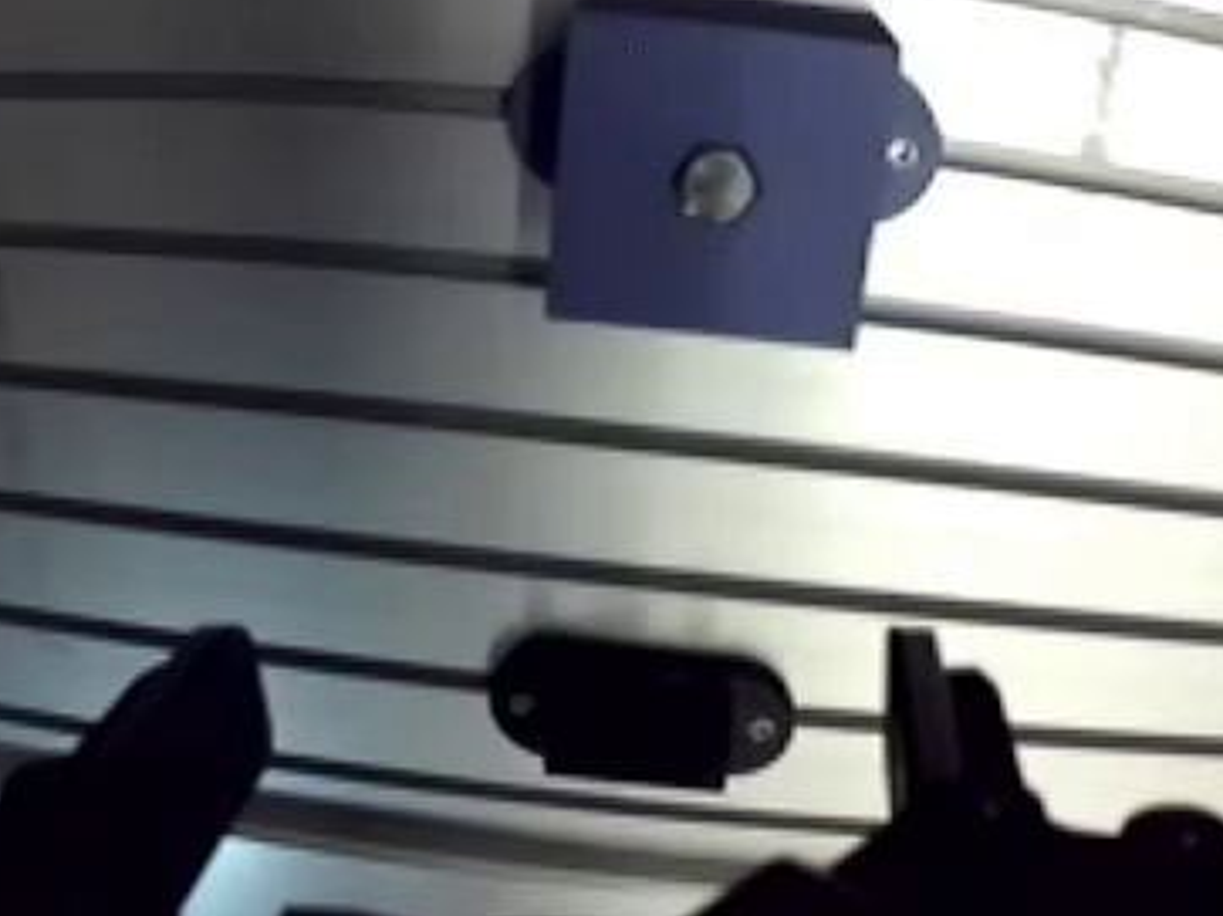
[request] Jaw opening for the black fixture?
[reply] About 4.7 centimeters.
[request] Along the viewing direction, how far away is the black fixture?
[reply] Around 42.9 centimeters.
